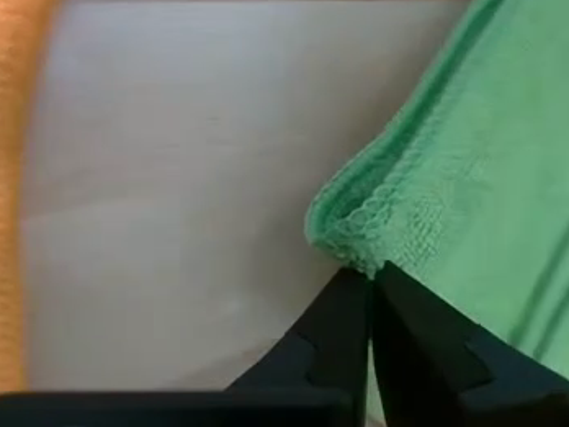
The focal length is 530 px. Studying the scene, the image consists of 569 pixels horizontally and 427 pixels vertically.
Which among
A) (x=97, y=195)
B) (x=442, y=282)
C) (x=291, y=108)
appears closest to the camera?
(x=97, y=195)

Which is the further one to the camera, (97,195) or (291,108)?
(291,108)

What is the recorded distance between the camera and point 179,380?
0.416 ft

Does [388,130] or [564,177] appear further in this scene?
[564,177]

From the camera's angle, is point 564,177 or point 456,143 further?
point 564,177

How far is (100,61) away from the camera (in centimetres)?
11.6

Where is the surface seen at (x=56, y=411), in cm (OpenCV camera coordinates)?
(-1.5, 1.3, 3.6)

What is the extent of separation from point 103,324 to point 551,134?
0.526ft

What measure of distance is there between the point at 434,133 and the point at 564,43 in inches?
3.14

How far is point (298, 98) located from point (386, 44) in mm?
35

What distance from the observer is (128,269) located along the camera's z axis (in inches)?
4.75

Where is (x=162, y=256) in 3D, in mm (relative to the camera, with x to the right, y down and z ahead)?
(-28, 10, 124)

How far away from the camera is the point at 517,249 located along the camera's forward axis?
0.584 ft

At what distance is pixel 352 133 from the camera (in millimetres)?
148

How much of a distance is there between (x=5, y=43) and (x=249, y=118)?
5.6 centimetres

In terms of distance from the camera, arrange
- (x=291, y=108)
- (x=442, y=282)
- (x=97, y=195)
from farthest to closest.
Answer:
(x=442, y=282) → (x=291, y=108) → (x=97, y=195)

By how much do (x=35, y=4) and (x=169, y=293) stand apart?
6.6 cm

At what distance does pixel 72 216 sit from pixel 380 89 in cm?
8.9

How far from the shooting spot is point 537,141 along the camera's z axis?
18.0 centimetres

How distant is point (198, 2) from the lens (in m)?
0.13

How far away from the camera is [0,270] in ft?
0.32

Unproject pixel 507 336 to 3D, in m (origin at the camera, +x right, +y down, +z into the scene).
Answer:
(0.076, 0.042, 0.178)

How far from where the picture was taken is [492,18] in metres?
0.16
